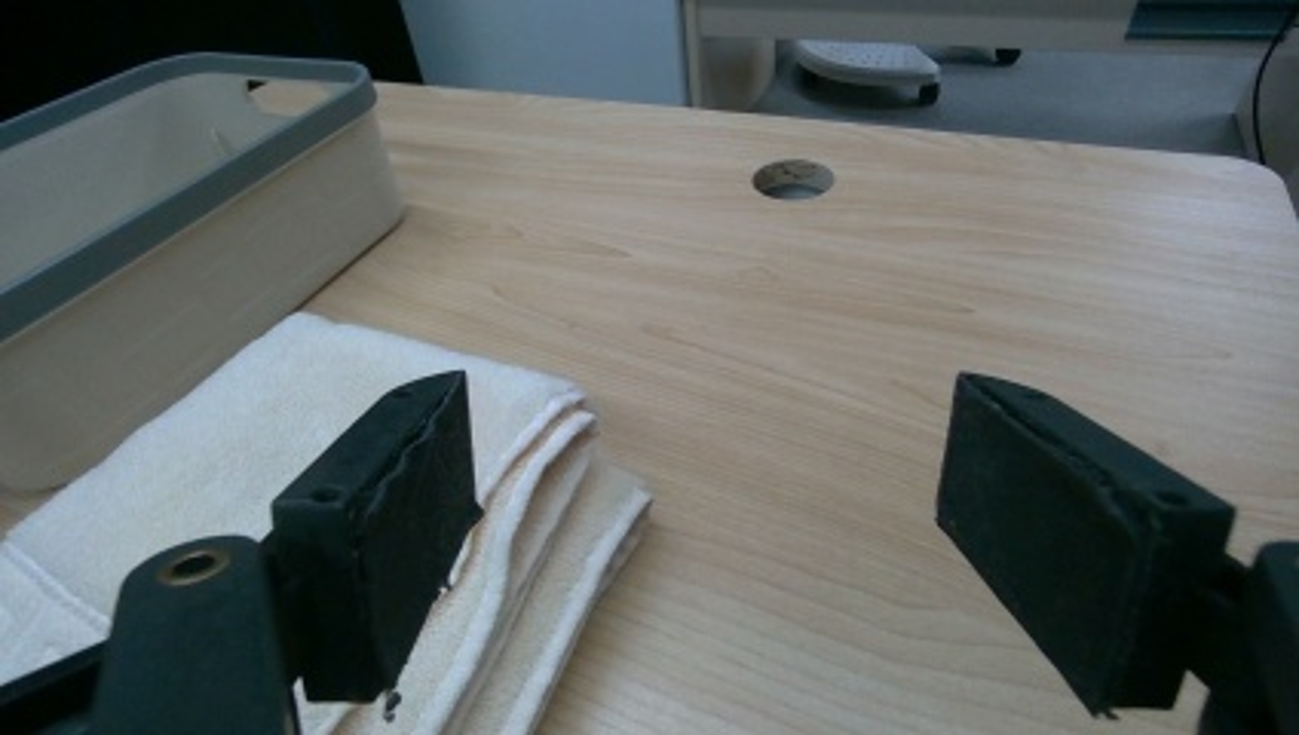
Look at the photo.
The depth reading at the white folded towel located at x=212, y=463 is 8.2 inches.
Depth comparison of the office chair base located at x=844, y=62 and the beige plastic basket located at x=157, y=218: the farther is the office chair base.
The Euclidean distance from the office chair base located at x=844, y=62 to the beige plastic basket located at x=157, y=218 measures 69.8 inches.
